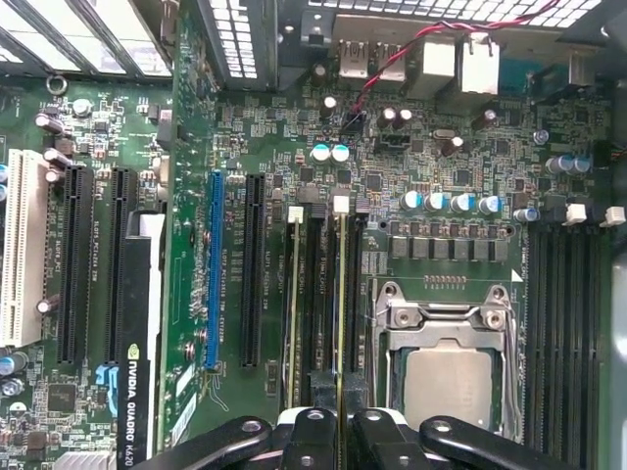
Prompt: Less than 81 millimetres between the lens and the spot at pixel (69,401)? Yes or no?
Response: no

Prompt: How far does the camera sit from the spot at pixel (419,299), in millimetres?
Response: 193 millimetres

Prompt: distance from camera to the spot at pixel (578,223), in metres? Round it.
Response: 0.19 metres

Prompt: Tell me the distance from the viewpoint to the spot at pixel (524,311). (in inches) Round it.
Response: 8 inches

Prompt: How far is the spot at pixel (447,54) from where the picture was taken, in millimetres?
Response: 168 millimetres

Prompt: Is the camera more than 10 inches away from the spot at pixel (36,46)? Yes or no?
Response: no

